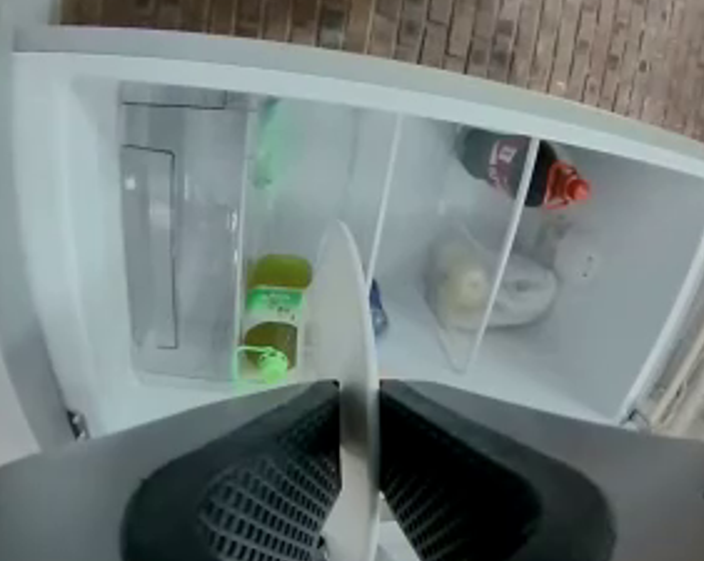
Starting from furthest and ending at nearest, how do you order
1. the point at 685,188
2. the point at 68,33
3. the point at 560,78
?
the point at 560,78 > the point at 685,188 > the point at 68,33

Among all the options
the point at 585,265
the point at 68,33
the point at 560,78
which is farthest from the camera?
the point at 560,78

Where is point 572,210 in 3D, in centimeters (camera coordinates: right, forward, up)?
(40.4, 61.7, 11.5)

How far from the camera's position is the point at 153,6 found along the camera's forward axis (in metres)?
0.576

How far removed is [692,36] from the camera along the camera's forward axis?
74.6 centimetres

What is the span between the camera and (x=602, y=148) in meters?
0.306

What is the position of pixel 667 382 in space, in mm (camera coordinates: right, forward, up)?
(506, 513, -191)

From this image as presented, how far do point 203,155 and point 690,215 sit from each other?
616mm

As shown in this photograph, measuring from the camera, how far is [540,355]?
67.7 cm

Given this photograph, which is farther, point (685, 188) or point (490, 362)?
point (490, 362)

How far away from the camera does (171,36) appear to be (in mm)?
217

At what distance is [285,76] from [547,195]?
381mm

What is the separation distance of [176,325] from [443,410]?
1.415 feet

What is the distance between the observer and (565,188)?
0.438 metres

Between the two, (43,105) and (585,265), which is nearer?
(43,105)

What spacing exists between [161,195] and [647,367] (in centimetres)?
70.0

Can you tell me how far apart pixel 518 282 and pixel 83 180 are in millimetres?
675

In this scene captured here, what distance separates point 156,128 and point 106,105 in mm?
54

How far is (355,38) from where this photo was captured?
670 millimetres

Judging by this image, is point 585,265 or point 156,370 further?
point 585,265

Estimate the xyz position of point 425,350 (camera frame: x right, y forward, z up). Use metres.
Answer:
(0.128, 0.665, -0.125)

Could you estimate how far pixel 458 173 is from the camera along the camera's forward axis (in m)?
0.726

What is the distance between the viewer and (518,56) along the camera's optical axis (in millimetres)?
729
